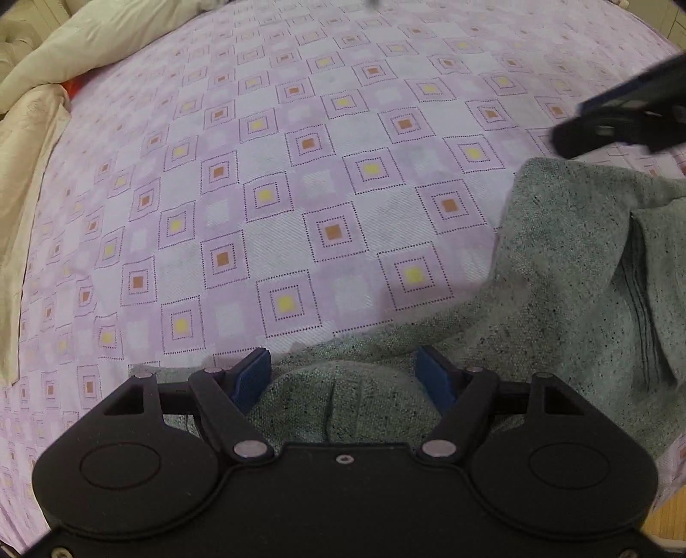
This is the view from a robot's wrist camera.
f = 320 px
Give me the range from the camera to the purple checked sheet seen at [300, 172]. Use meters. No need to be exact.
Roughly 0.21 meters.
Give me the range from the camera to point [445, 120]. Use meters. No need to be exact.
Roughly 0.22 meters.
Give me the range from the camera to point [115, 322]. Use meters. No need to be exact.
Roughly 0.19 meters.
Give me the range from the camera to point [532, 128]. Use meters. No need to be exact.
Roughly 0.21 meters.
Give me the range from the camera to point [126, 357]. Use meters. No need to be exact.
Roughly 0.18 meters.
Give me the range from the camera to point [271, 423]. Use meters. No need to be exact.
Roughly 0.13 meters.
